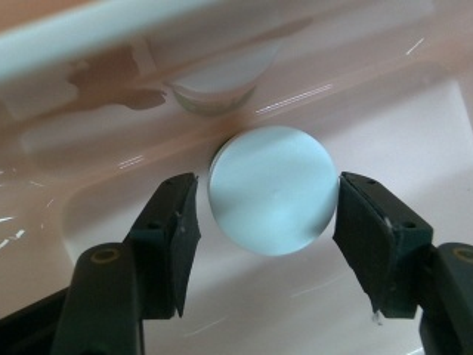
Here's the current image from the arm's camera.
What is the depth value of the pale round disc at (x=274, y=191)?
Roughly 8.1 centimetres.

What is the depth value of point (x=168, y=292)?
Roughly 7.2 centimetres.

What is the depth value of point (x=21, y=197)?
Roughly 14.2 centimetres.

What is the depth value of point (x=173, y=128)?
Roughly 14.4 centimetres.

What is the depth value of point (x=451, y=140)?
Roughly 16.0 centimetres.

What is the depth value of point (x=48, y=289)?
Roughly 14.8 centimetres.

